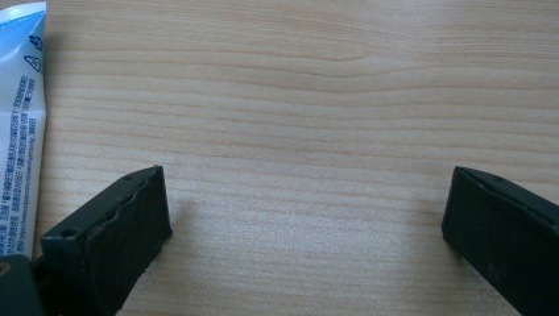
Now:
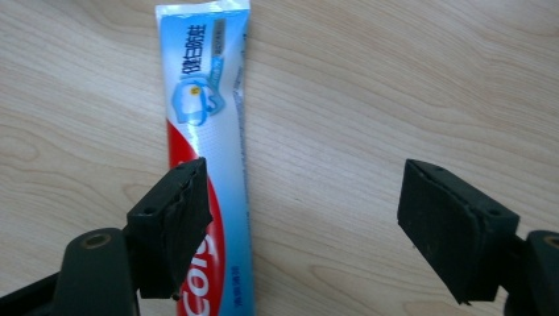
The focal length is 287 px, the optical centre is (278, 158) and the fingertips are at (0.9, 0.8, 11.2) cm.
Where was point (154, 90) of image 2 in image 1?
out of view
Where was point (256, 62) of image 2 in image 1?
[71, 75]
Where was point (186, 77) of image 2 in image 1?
out of view
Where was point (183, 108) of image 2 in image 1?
out of view
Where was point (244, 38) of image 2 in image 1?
[34, 42]
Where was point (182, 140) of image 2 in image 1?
out of view
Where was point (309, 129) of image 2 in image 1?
[155, 139]
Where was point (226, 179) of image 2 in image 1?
out of view
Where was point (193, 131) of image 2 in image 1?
out of view
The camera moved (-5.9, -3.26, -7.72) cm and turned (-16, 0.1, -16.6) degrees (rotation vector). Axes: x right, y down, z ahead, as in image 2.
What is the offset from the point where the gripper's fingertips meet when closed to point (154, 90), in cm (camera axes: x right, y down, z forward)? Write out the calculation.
In image 1: out of view, so can't triangulate
Estimated depth ≈ 17.7 cm
Right of the camera = (x − centre x) × depth ÷ focal length = (154 − 278) × 17.7 ÷ 287 = -7.6 cm
Down from the camera = (y − centre y) × depth ÷ focal length = (90 − 158) × 17.7 ÷ 287 = -4.2 cm
Offset = (right, down, depth) − fingertips = (-7.6, -4.2, 17.7) − (0.9, 0.8, 11.2) = (-8.5, -5.0, 6.5) cm
Between the fingers? no
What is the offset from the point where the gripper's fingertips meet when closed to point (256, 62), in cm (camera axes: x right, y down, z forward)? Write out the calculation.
In image 1: (71, 75)
Lens distortion: small
Corrected for the turn = (71, 75) rotated by (16, -0.1, 16.6) degrees = (86, -91)
Parallax in x = 86 − 256 = -170 px
Pixels from centre = 86 − 278 = -192 px
Depth = (focal length × move right − pixels from centre × move ahead) ÷ parallax = (287 × (-5.9) − (-192) × (-7.72)) ÷ (-170) = (-1693.3 − 1482.24) ÷ (-170) = -3175.54 ÷ (-170) = 18.7 cm
Right of the camera = (x − centre x) × depth ÷ focal length = (256 − 278) × 18.7 ÷ 287 = -1.4 cm
Down from the camera = (y − centre y) × depth ÷ focal length = (62 − 158) × 18.7 ÷ 287 = -6.3 cm
Offset = (right, down, depth) − fingertips = (-1.4, -6.3, 18.7) − (0.9, 0.8, 11.2) = (-2.3, -7.1, 7.5) cm
Between the fingers? no
